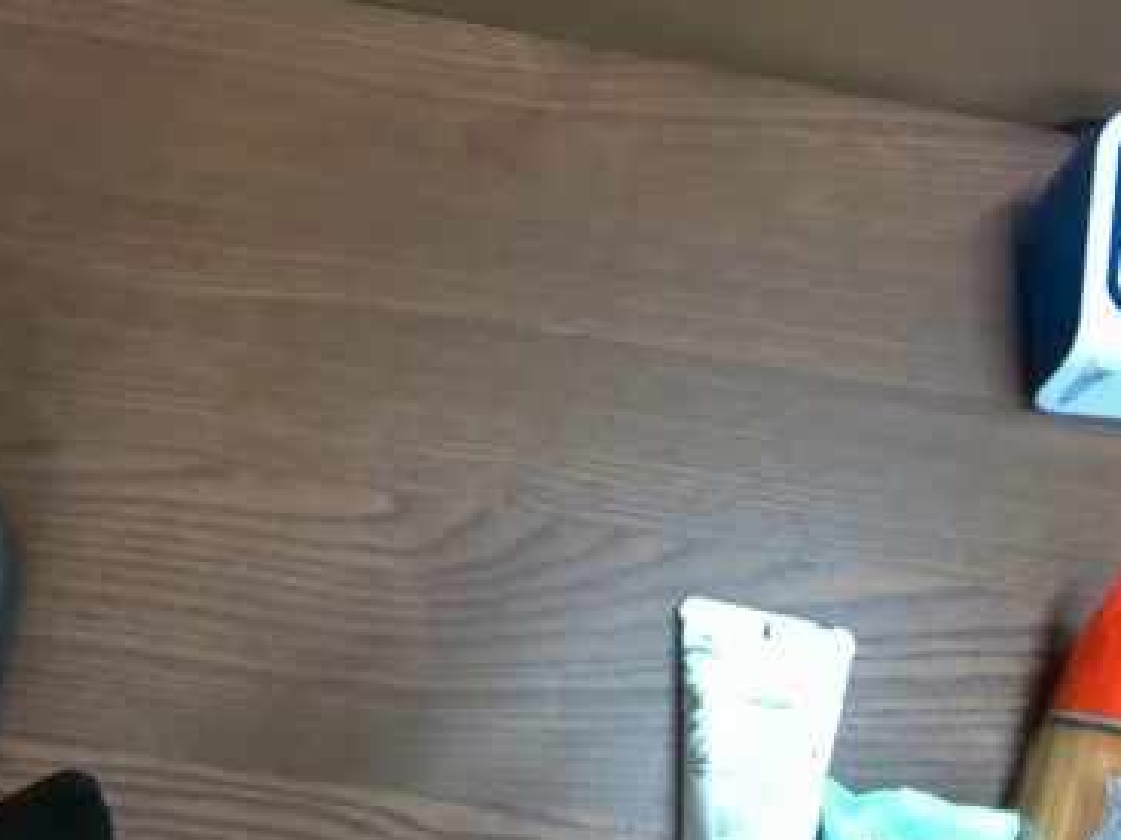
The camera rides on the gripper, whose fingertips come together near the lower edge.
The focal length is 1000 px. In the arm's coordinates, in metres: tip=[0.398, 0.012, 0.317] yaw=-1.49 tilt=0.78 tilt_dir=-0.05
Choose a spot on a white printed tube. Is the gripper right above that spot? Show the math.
White printed tube: at (768, 664)
Going straight down, the gripper lands at: (514, 808)
Gap right in the image ≈ 0.104 m
Gap up in the image ≈ 0.059 m
Image right, in the arm's axes = (cos(yaw), sin(yaw)) = (cos(-1.49), sin(-1.49)) = (0.081, -0.997)
Image up, in the arm's axes = (-sin(yaw), cos(yaw)) = (0.997, 0.081)
Move = gap right * image right + gap up * image up = 0.104 * (0.081, -0.997) + 0.059 * (0.997, 0.081) = (0.067, -0.099) m
Target = tip + move = (0.398, 0.012) + (0.067, -0.099) = (0.465, -0.087) m
Distance to move = sqrt(0.067^2 + (-0.099)^2) = 0.120 m
Lined up (within 0.02 m)? 0.120 >= 0.02, so no
